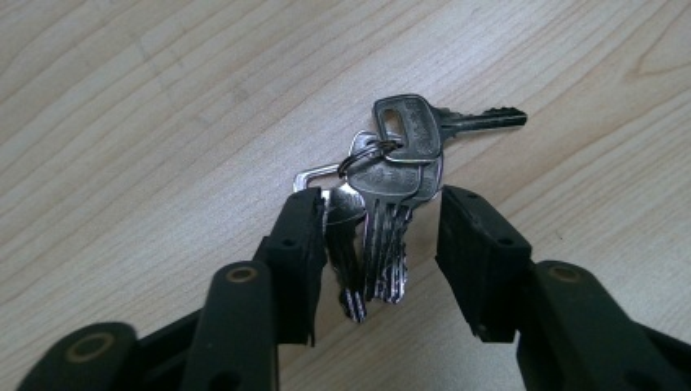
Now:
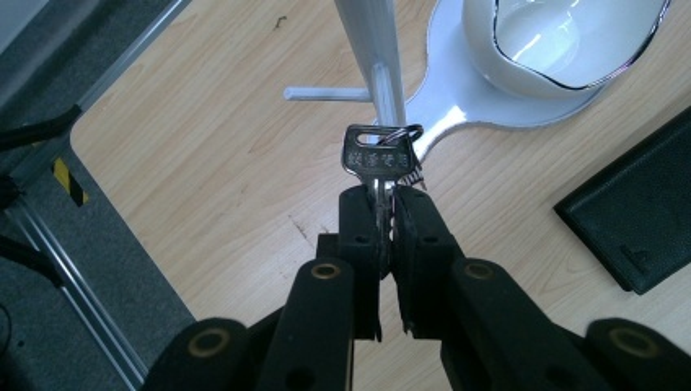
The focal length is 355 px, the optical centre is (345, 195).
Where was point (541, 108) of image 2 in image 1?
out of view
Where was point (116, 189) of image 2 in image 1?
out of view
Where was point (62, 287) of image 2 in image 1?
out of view
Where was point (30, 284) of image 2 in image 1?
out of view
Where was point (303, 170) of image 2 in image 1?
out of view
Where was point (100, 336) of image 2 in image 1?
out of view
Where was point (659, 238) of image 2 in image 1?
out of view
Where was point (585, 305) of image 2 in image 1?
out of view
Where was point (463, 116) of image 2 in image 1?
out of view
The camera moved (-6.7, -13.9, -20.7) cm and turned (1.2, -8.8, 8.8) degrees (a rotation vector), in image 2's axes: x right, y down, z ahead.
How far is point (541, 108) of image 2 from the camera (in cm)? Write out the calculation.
Match in image 1: out of view, so can't triangulate
Estimated depth ~ 31.1 cm
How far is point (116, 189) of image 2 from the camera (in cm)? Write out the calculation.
Match in image 1: out of view, so can't triangulate
Estimated depth ~ 39.9 cm
